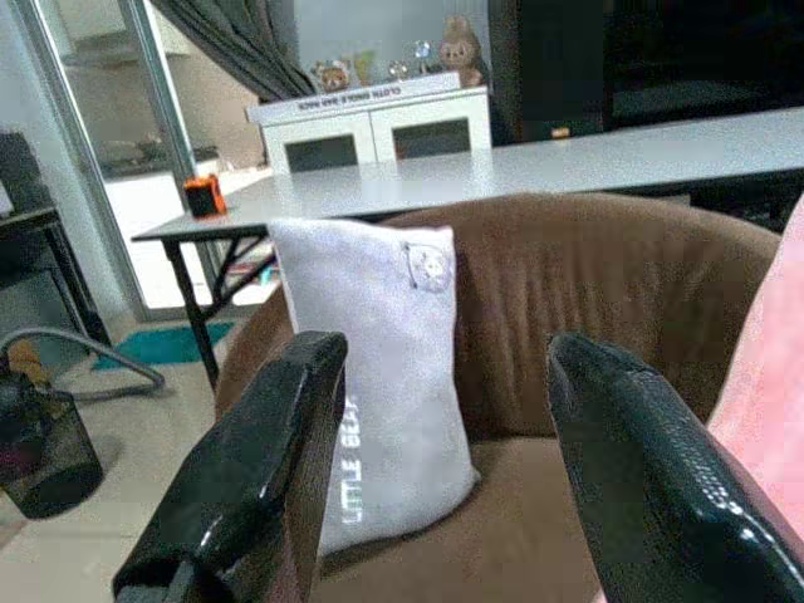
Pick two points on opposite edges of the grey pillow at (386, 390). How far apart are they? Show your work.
Actual span ≈ 39.0 cm
Edges: (359, 223), (410, 532)
Span in pixels = sqrt((410 - 359)^2 + (532 - 223)^2) = 313 px
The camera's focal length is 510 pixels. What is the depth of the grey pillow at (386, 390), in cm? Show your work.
Distance = focal length * actual span / span in pixels = 510 * 39.0 / 313 = 63.5 cm
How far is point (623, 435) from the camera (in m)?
0.070
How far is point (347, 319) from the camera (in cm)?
61.5
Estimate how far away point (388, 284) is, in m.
0.641
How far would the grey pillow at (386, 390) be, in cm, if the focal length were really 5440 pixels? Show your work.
Distance = focal length * actual span / span in pixels = 5440 * 39.0 / 313 = 677.8 cm
